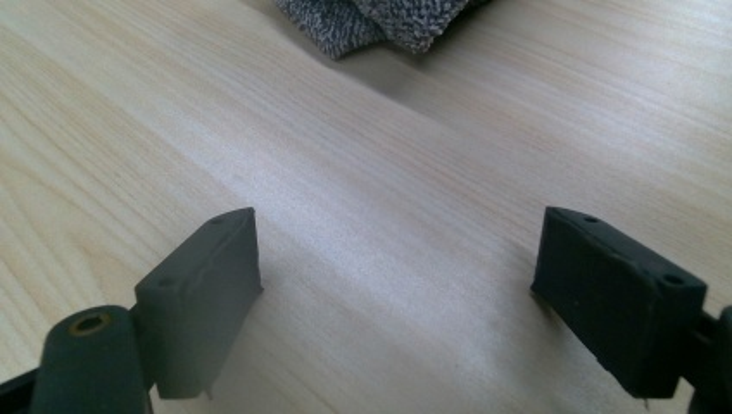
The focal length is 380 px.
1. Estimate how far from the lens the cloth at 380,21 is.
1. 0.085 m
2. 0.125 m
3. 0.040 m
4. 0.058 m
2. 0.125 m
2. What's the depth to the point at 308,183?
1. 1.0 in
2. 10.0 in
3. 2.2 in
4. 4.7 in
4. 4.7 in
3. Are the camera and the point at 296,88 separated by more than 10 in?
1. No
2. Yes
1. No
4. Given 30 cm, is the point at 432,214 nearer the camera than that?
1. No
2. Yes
2. Yes
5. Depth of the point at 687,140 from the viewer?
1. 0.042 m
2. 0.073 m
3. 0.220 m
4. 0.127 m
4. 0.127 m
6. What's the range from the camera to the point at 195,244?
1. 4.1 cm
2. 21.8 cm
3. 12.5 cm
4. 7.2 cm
4. 7.2 cm
